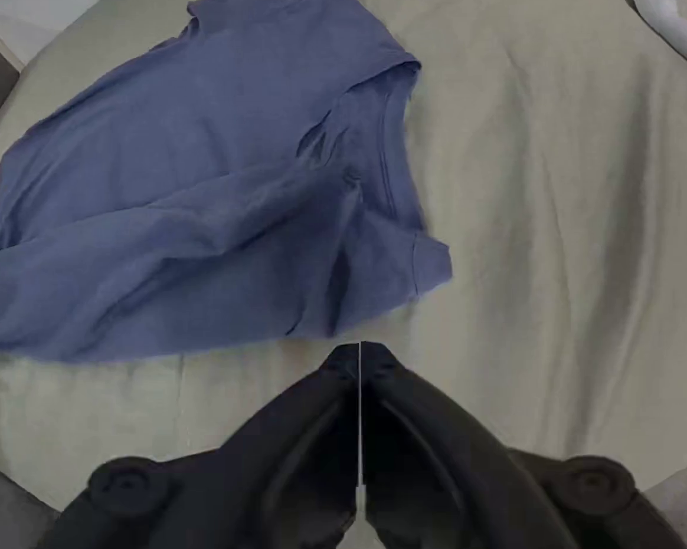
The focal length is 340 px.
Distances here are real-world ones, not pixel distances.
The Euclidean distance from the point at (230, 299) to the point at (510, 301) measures 14.8 centimetres.
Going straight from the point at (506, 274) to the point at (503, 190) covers 5.0 centimetres.
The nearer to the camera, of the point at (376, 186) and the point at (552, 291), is the point at (552, 291).
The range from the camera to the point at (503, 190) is 17.2 centimetres.
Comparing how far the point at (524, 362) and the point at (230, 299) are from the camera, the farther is the point at (230, 299).
